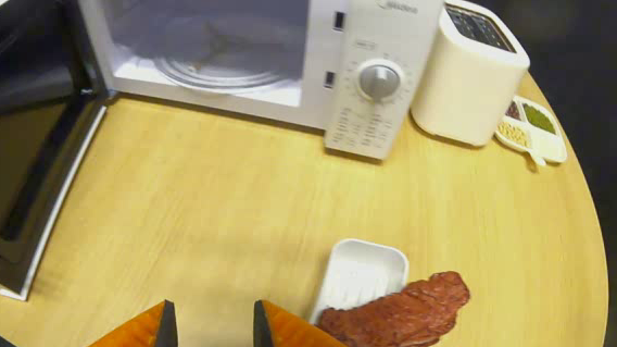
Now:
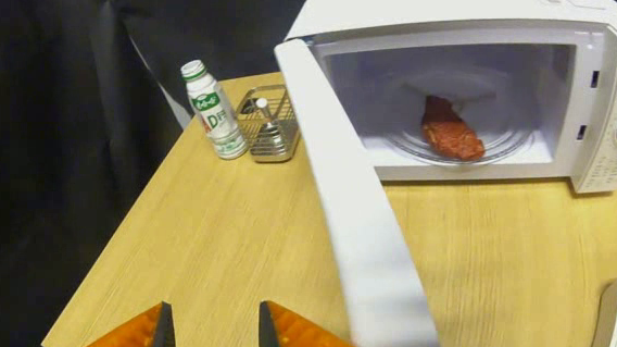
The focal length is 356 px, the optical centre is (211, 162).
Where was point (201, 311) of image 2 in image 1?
out of view
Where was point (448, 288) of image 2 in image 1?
[146, 200]
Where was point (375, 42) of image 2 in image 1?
out of view
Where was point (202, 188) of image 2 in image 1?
hidden
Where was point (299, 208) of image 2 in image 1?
hidden
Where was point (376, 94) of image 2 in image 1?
[173, 30]
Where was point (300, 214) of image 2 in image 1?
hidden
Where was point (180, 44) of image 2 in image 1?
out of view
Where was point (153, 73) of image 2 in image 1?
out of view
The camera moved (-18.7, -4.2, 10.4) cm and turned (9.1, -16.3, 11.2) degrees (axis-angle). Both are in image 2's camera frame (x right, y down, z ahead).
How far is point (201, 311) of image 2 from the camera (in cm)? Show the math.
Match in image 1: out of view, so can't triangulate
Depth by eye ≈ 40.3 cm
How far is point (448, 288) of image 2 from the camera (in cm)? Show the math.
Match in image 1: (146, 200)
Lens distortion: too large to triangulate
Depth by eye ≈ 28.1 cm
